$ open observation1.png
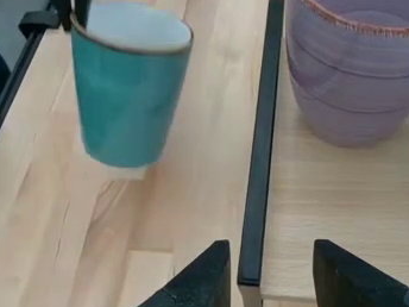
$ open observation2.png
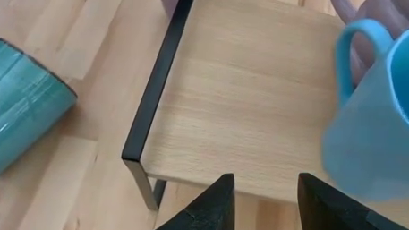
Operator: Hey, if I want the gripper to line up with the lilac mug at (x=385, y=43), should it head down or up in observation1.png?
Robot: Up.
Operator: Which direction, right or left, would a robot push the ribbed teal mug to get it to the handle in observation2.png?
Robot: Right.
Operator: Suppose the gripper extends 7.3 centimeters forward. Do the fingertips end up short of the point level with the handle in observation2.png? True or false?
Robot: True.
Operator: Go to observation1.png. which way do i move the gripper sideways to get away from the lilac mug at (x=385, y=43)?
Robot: Left.
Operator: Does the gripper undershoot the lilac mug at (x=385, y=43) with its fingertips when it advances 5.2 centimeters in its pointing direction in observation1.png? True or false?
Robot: True.
